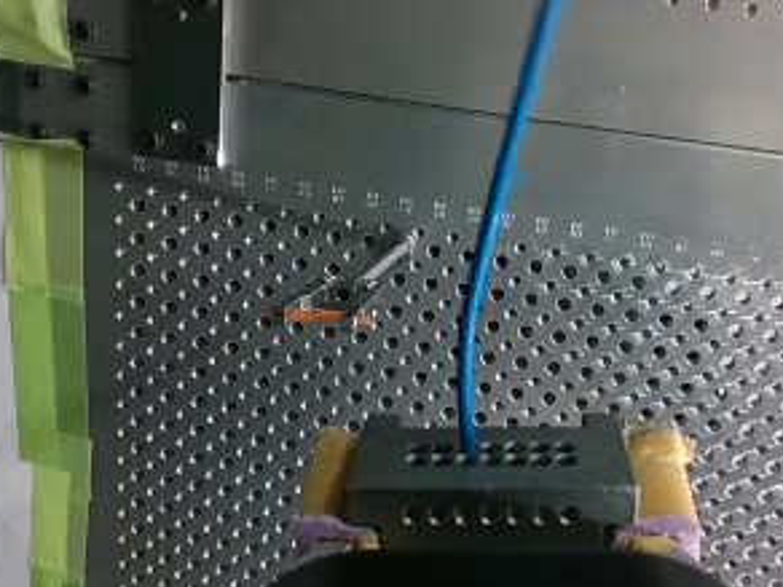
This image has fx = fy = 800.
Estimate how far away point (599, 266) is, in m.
0.465
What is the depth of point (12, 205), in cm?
49.0
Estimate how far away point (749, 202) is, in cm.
44.6
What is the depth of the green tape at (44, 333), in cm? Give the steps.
True span ≈ 4.8 cm
Opposite edges: (17, 389), (87, 387)
Apparent span = sqrt((87 - 17)^2 + (389 - 387)^2) = 70 px
Distance = focal length * true span / apparent span = 800 * 4.8 / 70 = 54.9 cm
